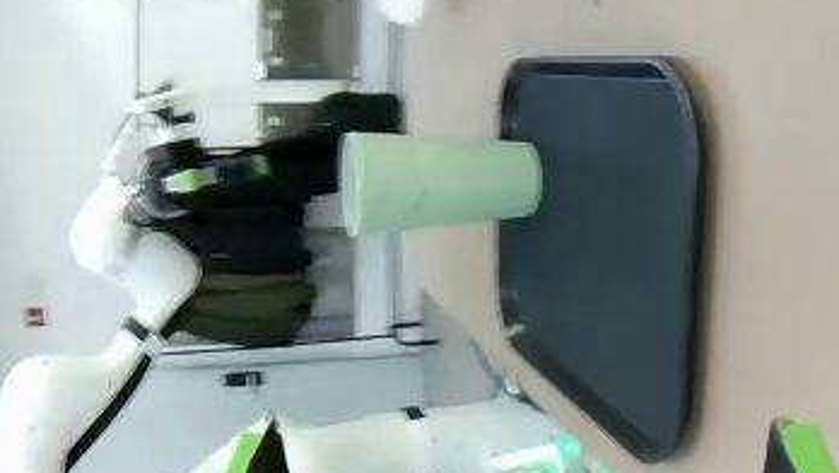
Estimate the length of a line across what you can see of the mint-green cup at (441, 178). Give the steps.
Physical span ≈ 7.0 cm
Edges: (441, 141), (441, 225)
Span in the image = 225 - 141 = 84 px
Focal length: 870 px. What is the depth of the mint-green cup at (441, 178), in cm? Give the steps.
Distance from the camera = focal length · physical span / span in the image = 870 · 7.0 / 84 = 72.5 cm
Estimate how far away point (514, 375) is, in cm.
82.9
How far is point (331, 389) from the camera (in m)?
4.482
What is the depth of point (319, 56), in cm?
429.5
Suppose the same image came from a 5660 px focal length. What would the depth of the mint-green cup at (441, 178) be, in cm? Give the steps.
Distance from the camera = focal length · physical span / span in the image = 5660 · 7.0 / 84 = 471.7 cm
